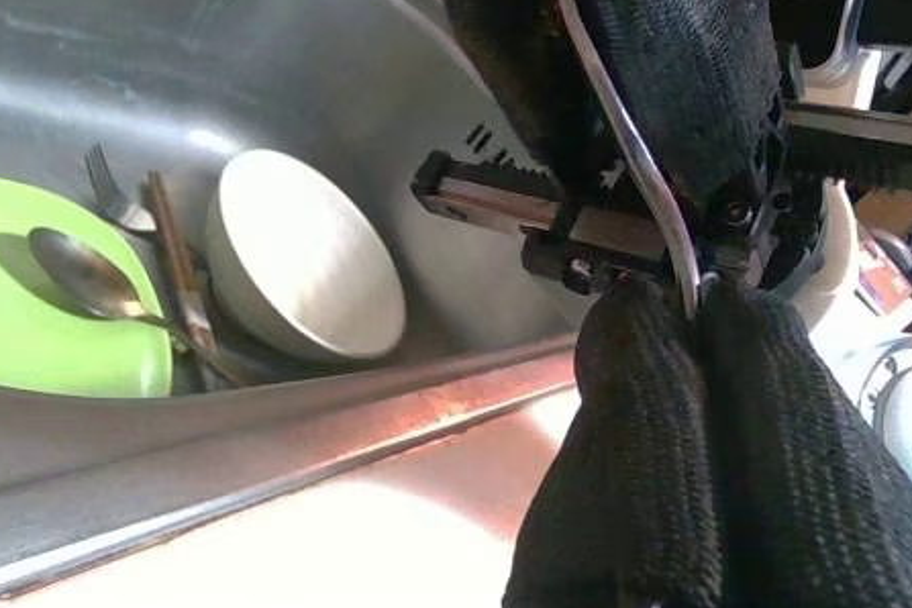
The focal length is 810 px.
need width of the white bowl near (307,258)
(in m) Measured across, the white bowl near (307,258) comes to 0.155 m.
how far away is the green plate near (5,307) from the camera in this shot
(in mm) In this image, the depth of the green plate near (5,307) is roughly 390 mm.
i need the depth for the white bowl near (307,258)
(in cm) From where the picture was taken, the white bowl near (307,258) is about 56.3 cm away.
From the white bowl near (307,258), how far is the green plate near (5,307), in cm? The distance separating the white bowl near (307,258) and the green plate near (5,307) is roughly 19.6 cm.
